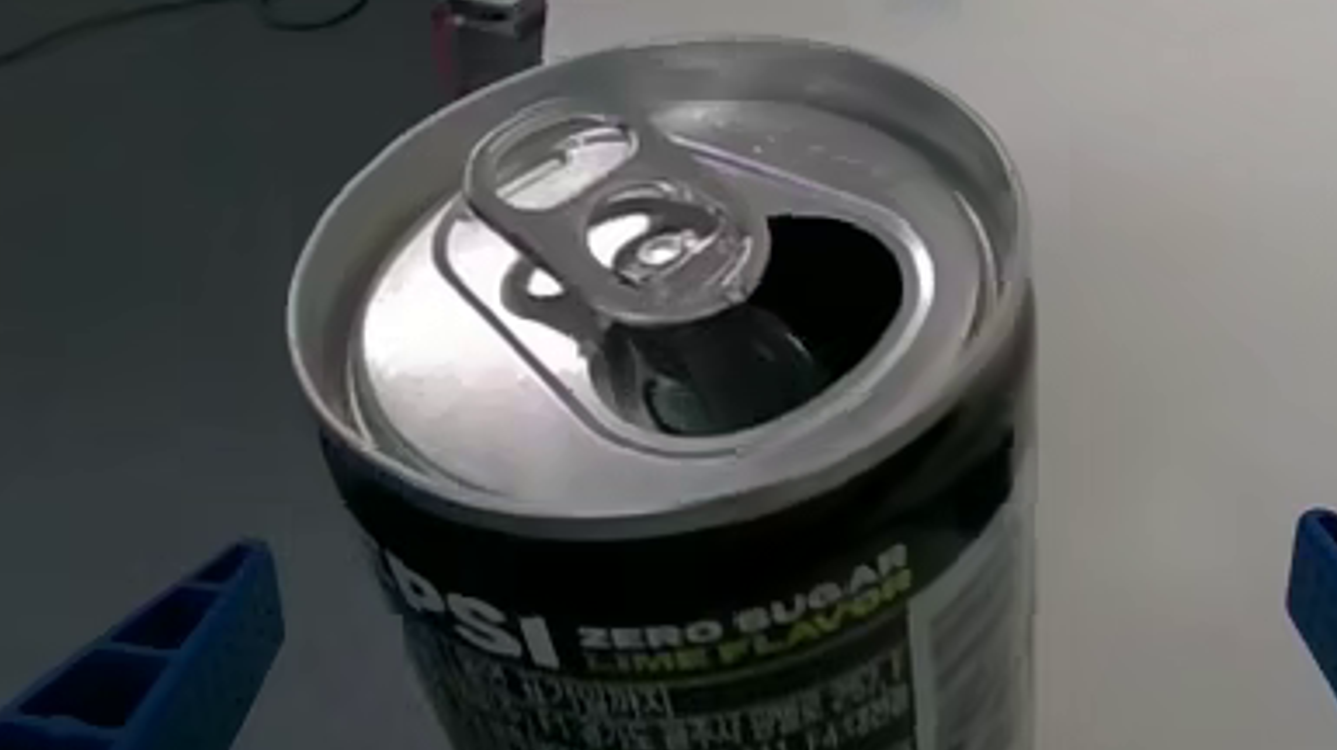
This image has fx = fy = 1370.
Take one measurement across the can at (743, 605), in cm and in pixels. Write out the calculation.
Physical size ≈ 4.6 cm
Opposite edges: (397, 605), (1029, 605)
Apparent size = 1029 - 397 = 632 px
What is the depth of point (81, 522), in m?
1.321
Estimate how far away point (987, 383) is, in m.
0.085
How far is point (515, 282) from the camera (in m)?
0.096
